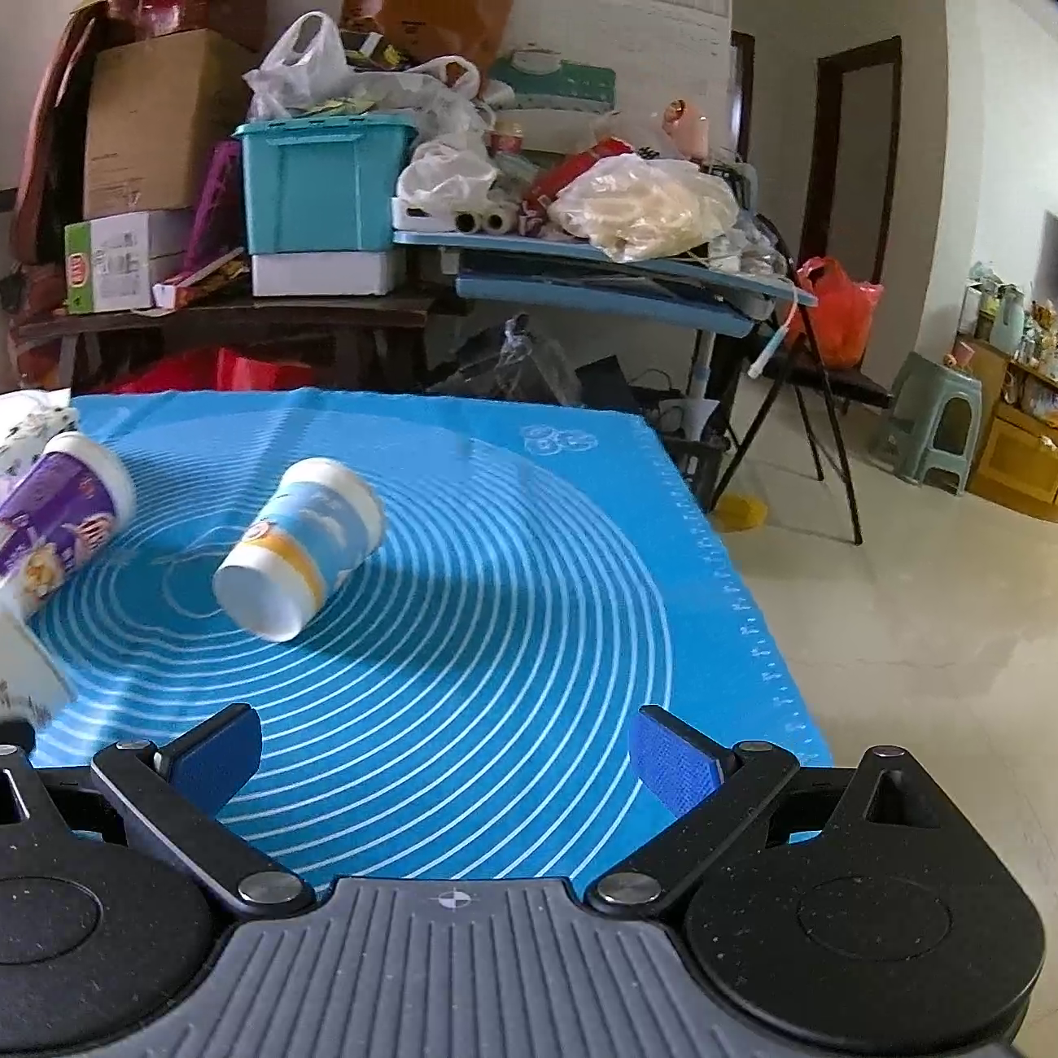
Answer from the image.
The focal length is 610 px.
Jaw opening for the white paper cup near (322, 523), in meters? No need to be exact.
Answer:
Around 0.05 meters.
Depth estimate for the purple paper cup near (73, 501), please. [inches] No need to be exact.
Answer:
Around 12 inches.
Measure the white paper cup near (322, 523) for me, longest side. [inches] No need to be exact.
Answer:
Around 4 inches.
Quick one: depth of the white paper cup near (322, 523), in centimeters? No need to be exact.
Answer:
Around 29 centimeters.
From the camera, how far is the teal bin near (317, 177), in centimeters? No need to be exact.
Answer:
Around 88 centimeters.
